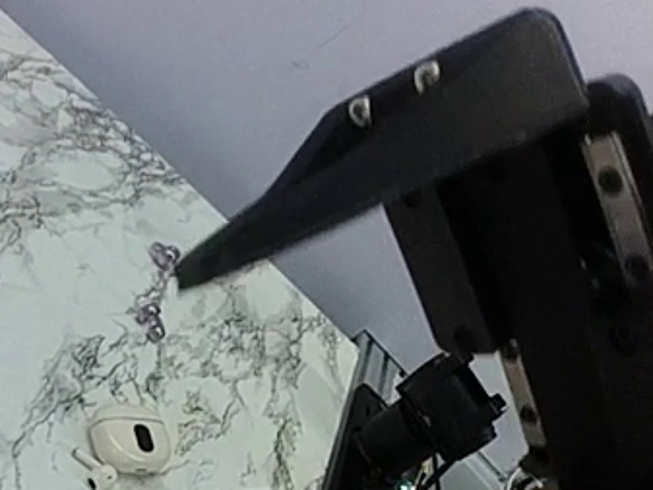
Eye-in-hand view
Query: Say whether the surface at (227, 41) is located less than 50 cm from the camera that shot this.
Result: no
Query: Which has the lower depth value, the surface at (20, 130) or the charging case at (130, 440)? Tell me briefly.
Result: The charging case at (130, 440), by the look of it.
Query: Any idea how far the charging case at (130, 440) is from the surface at (227, 41)? Tell me briefly.
Result: Around 49.5 cm.
